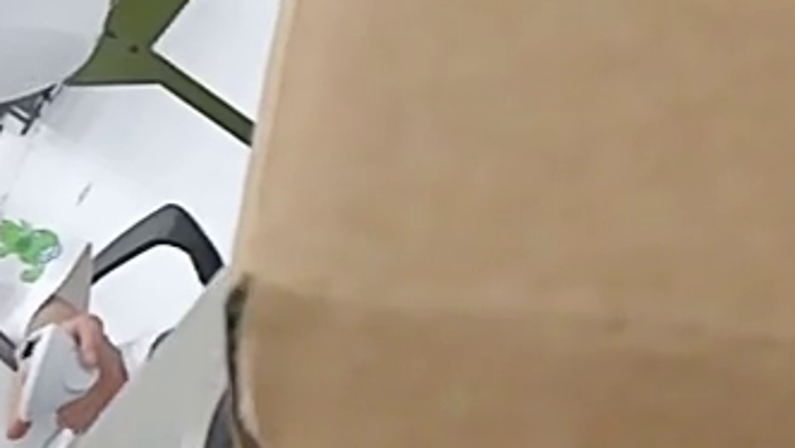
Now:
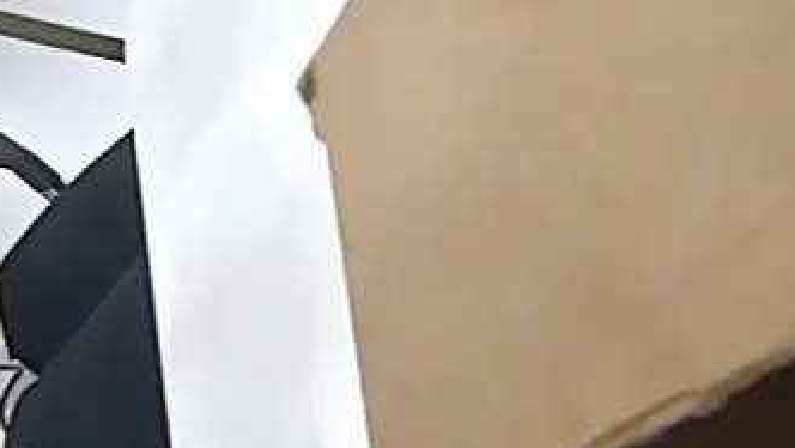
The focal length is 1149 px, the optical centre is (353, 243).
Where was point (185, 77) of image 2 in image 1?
hidden
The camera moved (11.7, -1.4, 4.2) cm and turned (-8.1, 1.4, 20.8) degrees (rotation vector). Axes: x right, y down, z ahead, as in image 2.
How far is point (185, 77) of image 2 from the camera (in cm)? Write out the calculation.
Same point in image 1: hidden, so can't triangulate
Depth by eye ≈ 52.2 cm
